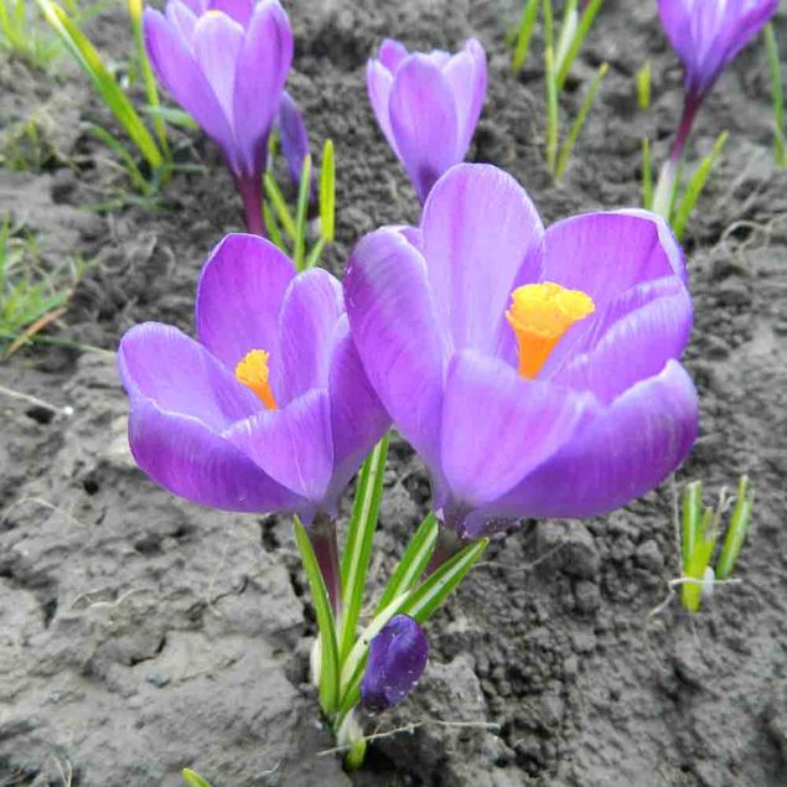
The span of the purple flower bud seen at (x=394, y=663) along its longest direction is 0.7 inches.
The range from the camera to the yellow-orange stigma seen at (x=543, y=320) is 8.0 inches.
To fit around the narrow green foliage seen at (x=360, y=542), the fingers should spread 0.2 inches.
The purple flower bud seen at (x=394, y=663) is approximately 0.4 inches in width.
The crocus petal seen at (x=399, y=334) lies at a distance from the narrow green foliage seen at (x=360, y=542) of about 3.1 inches.
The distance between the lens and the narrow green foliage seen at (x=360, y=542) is 10.5 inches.
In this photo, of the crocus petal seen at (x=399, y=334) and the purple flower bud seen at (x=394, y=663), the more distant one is the purple flower bud.
